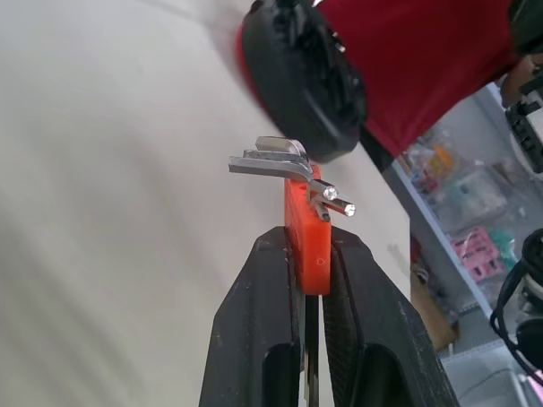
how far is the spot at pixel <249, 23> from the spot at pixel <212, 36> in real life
43 millimetres
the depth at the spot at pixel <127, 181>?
161 millimetres
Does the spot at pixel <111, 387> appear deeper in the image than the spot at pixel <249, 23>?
no
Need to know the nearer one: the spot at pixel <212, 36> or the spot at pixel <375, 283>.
the spot at pixel <375, 283>
